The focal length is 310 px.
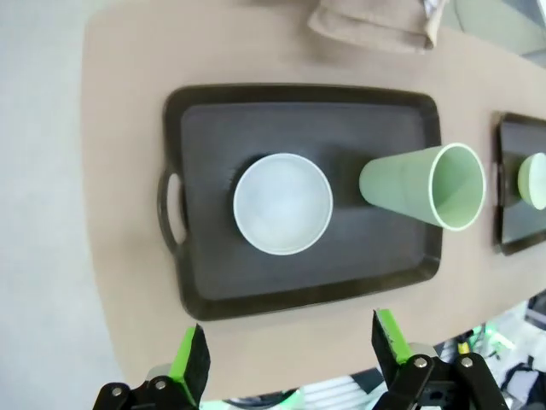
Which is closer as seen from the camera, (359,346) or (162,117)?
(162,117)

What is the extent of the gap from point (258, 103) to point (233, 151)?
73 millimetres

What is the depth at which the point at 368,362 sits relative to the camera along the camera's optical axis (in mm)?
529

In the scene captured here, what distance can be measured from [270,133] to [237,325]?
10.85 inches

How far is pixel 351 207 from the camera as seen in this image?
0.46 m

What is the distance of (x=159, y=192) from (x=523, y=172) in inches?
28.21

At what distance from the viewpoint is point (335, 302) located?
0.48 meters

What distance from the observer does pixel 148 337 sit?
0.39 meters

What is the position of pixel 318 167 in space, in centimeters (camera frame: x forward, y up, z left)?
(43.4, 6.2, -7.2)

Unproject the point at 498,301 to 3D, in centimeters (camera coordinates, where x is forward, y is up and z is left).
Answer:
(67.0, -25.2, -64.5)

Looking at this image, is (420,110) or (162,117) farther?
(420,110)

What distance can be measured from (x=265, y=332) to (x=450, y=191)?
329mm

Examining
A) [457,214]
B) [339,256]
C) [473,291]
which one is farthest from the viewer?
[473,291]

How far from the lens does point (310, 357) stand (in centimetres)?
47.9

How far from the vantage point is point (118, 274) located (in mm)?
366

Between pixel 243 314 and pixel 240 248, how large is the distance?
0.10m

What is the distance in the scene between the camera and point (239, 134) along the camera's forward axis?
0.39 meters

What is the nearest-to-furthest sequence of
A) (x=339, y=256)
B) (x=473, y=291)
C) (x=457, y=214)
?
(x=457, y=214) < (x=339, y=256) < (x=473, y=291)

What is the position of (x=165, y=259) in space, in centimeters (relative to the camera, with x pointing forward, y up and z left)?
(38.2, -6.2, 13.3)

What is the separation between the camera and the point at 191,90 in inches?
14.40

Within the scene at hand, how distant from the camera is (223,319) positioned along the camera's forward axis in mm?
420

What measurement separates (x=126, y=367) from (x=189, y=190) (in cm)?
27.8

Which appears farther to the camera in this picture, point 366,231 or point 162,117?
point 366,231
